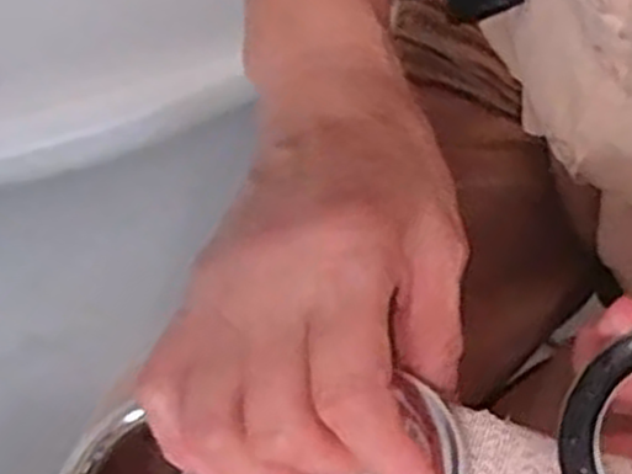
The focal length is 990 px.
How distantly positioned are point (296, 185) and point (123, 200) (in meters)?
0.709

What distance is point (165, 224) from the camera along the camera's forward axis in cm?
97.9

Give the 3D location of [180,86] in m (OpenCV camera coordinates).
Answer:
(-0.105, -0.122, 0.858)

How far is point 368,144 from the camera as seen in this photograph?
0.932 feet

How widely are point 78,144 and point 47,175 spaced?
0.062 m

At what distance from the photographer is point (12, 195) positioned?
0.944m

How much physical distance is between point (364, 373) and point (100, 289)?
78.7 cm

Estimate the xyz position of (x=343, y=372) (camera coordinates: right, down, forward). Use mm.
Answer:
(7, 33, 245)

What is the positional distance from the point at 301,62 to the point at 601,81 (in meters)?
0.108

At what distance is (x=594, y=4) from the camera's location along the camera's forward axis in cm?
28.1

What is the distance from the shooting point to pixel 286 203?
0.884 ft

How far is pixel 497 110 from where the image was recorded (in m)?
0.433

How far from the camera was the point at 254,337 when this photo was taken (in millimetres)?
261

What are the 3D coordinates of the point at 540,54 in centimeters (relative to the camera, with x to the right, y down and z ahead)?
(8.0, -6.6, 35.3)

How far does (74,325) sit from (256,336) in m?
0.780

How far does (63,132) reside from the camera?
0.862m

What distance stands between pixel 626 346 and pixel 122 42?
645mm

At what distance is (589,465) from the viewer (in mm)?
255

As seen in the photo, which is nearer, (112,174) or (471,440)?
(471,440)
